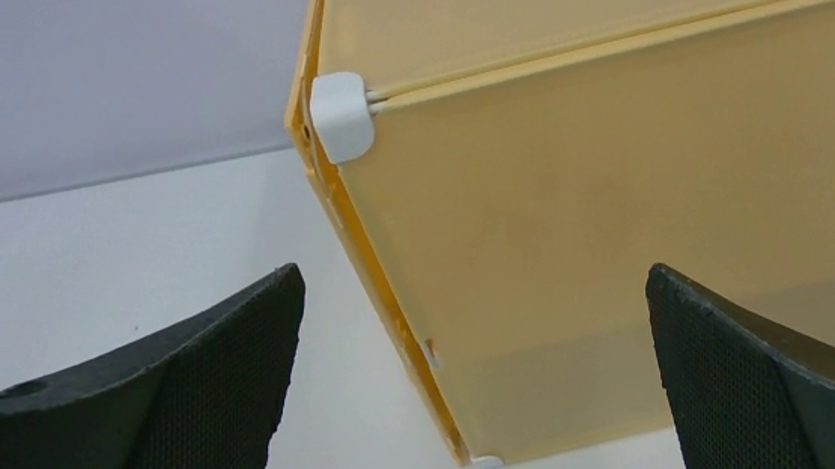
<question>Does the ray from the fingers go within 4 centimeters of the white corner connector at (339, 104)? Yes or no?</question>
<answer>no</answer>
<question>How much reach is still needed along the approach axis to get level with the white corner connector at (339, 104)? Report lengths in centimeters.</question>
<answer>9.2</answer>
